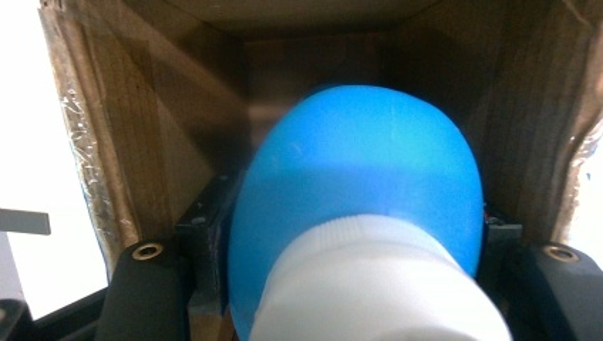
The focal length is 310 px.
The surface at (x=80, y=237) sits 26.4 cm from the camera.
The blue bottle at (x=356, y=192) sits 6.3 cm from the camera.
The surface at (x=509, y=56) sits 9.0 cm from the camera.
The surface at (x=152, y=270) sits 6.1 cm from the camera.
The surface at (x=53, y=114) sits 23.4 cm from the camera.
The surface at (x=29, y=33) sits 21.9 cm from the camera.
